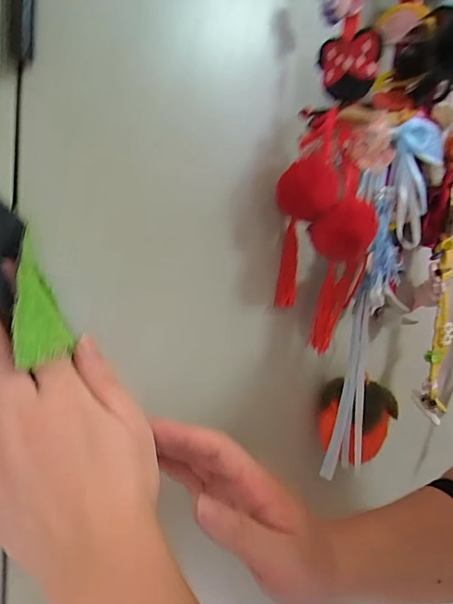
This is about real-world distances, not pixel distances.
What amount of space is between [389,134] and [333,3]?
0.394 ft

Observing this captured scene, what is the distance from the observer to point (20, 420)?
0.223 metres

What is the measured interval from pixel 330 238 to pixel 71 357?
0.210 metres

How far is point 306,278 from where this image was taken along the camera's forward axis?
0.402m

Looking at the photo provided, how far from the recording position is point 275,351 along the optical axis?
1.387ft

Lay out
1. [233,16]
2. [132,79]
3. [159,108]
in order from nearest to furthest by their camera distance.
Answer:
[233,16]
[132,79]
[159,108]

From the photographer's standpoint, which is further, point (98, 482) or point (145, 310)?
point (145, 310)

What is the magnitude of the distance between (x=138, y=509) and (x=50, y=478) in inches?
1.99

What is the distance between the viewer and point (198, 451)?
0.895 ft

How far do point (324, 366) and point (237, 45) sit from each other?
1.588ft

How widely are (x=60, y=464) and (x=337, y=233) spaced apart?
250mm

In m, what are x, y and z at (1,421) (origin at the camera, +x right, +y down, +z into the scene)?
(-0.121, 0.064, 0.221)

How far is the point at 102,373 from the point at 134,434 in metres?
0.041

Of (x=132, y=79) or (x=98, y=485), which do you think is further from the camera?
(x=132, y=79)

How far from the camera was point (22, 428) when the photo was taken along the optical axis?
0.222 meters

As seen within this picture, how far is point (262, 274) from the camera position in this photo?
0.382 metres

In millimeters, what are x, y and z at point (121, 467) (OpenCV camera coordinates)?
(-60, 95, 234)

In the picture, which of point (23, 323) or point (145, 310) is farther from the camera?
point (145, 310)

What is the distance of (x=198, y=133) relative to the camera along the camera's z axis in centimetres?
84.5

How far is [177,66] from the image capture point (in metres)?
0.652

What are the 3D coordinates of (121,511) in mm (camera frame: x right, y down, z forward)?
(-57, 114, 224)

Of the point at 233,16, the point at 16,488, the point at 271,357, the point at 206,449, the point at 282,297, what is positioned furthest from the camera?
the point at 233,16

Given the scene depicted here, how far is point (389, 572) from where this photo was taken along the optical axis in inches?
11.68
